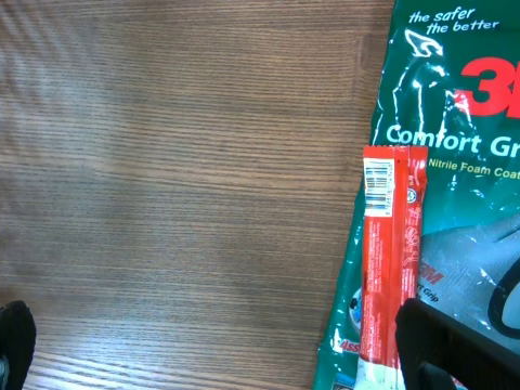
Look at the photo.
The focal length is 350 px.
Q: If a robot told to pick up whichever of the green packet at (470, 93) or the barcode strip is on the right grabbed the wrong one, which did it grab?
A: the barcode strip
Q: To help a person at the camera spot the green packet at (470, 93), should I tell them it's right or left of the barcode strip?
A: right
Q: When a scanner sweeps this picture from top to bottom, does it reach the green packet at (470, 93) earlier than the barcode strip?
A: yes
